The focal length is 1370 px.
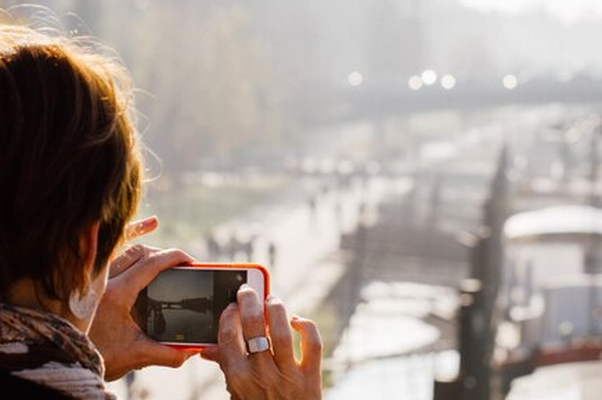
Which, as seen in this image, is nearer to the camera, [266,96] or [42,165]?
[42,165]

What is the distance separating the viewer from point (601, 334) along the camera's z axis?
17389mm

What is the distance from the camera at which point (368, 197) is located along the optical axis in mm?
45990

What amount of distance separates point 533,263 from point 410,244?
11.2m

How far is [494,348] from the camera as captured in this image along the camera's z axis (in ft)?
58.2

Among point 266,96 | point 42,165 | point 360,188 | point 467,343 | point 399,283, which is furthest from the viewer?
point 360,188

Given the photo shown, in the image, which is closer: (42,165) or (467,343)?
(42,165)

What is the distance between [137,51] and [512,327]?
628 inches

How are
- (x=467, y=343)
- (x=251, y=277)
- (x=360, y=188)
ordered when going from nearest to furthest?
(x=251, y=277) → (x=467, y=343) → (x=360, y=188)

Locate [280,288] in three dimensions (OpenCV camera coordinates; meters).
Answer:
(-0.41, 1.76, 27.21)

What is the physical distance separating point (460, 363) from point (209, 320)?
5.48 m

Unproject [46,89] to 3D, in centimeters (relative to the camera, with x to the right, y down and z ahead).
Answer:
(-25, -11, 137)

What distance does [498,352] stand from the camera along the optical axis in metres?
18.1

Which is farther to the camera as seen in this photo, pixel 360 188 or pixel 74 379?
pixel 360 188

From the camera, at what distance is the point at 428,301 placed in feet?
93.9

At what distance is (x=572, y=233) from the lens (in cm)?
2427

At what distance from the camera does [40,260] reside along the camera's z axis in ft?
4.54

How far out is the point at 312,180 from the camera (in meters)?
51.0

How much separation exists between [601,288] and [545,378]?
4756 mm

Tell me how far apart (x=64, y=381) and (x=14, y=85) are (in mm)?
294

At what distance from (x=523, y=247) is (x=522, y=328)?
20.8 feet

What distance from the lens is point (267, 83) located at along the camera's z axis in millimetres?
42959

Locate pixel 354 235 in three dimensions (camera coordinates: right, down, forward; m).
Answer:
(1.34, 0.90, 34.09)
